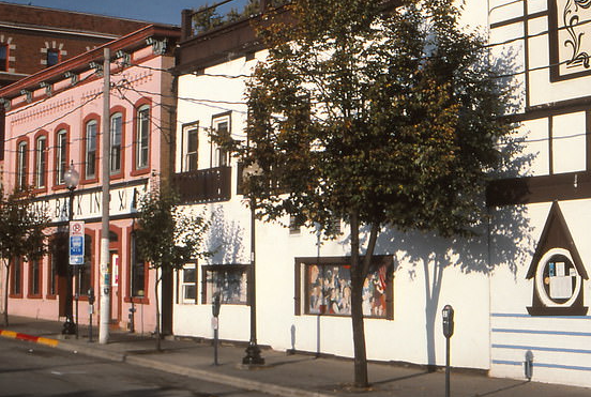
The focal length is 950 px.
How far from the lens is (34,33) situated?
62796 mm

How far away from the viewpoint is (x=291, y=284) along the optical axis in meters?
23.0

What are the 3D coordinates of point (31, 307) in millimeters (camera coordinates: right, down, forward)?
(-10384, 4301, 38558)

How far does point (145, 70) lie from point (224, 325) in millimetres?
8971

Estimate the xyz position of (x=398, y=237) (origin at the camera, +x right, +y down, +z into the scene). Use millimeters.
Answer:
(2183, 813, 20048)

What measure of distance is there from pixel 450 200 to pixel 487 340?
344cm

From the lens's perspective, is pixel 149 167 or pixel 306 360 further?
pixel 149 167

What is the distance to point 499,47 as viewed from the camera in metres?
17.8

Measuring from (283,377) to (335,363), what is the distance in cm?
284

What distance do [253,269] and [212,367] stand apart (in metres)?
2.29

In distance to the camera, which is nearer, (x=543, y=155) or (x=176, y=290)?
(x=543, y=155)

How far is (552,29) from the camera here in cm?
1682

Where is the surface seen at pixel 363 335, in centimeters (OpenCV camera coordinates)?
(119, 239, 1664)

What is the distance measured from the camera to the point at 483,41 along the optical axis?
17967 mm

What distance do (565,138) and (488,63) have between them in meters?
2.31

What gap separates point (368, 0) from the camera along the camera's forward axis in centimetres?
1610

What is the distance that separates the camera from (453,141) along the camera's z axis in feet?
51.3

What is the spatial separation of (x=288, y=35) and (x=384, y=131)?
8.91ft

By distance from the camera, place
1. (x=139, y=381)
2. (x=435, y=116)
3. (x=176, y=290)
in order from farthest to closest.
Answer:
(x=176, y=290)
(x=139, y=381)
(x=435, y=116)

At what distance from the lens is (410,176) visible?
15280 millimetres

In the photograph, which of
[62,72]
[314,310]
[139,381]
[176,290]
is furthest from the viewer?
[62,72]

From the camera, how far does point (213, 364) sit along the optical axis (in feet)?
68.5

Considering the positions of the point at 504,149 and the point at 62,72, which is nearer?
the point at 504,149
